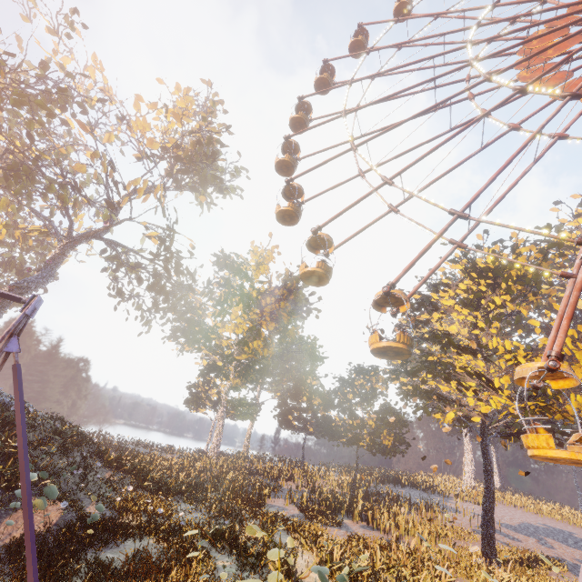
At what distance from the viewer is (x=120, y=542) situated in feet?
36.2

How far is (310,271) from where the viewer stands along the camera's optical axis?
1466 cm

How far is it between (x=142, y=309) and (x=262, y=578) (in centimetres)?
2865

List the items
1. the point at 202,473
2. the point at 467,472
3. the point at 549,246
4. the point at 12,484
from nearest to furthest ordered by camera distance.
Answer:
1. the point at 12,484
2. the point at 549,246
3. the point at 202,473
4. the point at 467,472

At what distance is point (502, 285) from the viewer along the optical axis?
18969 mm

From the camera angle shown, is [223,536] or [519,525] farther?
[519,525]

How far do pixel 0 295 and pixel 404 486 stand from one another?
42117mm

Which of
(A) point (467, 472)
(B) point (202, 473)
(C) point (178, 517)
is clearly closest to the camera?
(C) point (178, 517)

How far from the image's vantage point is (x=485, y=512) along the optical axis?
17125 mm

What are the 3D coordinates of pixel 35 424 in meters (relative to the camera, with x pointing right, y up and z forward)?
(-13.95, -7.29, 15.91)

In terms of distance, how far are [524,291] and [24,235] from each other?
168ft

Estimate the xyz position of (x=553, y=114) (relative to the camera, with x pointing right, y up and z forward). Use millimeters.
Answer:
(11671, 7868, 12945)

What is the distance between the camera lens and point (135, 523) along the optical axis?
12.9m

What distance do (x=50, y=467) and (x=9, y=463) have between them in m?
2.02

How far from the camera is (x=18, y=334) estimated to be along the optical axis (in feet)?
19.4

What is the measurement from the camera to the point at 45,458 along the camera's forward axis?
1420 cm

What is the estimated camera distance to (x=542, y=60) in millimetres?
17734

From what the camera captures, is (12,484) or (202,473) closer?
(12,484)

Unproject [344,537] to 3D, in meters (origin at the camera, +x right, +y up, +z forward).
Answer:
(3.14, -14.58, 17.19)

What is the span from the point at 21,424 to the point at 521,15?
2969 centimetres

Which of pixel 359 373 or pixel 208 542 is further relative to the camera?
pixel 359 373

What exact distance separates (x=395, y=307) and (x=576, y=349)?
11054 millimetres

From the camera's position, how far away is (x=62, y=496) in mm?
13062
